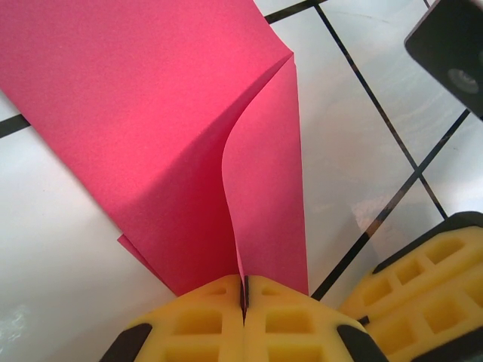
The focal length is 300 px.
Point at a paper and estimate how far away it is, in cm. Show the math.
Location: (138, 90)
Opposite edges: (51, 147), (299, 144)
Size in the image = sqrt((299 - 51)**2 + (147 - 144)**2) = 248 px
Physical size ~ 8.5 cm
Distance = focal length * physical size / size in the image = 300 * 8.5 / 248 = 10.3 cm
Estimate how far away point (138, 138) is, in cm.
9.2
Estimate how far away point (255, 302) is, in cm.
7.3
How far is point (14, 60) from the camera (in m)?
0.081
